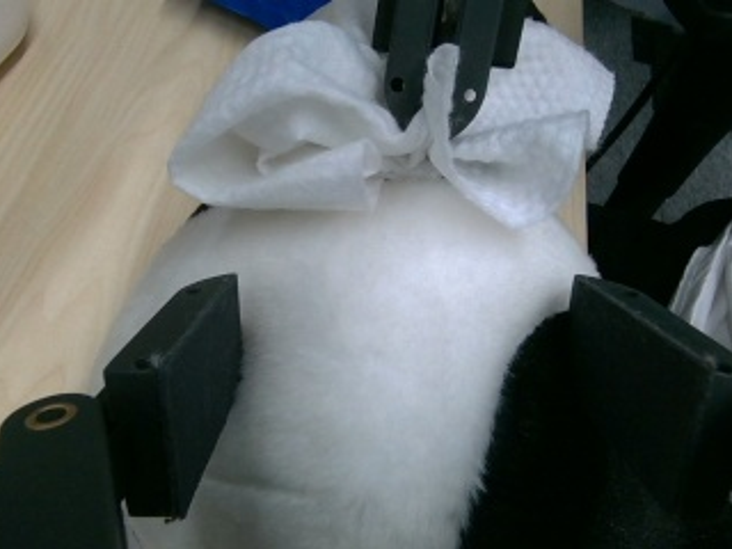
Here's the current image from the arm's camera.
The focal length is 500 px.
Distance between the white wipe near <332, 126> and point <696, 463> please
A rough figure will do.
85 mm
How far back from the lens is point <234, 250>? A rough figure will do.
111 mm
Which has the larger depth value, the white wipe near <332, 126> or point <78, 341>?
Point <78, 341>
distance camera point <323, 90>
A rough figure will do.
99 mm
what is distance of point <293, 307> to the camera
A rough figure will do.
95 mm
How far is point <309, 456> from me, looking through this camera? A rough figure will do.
80 mm
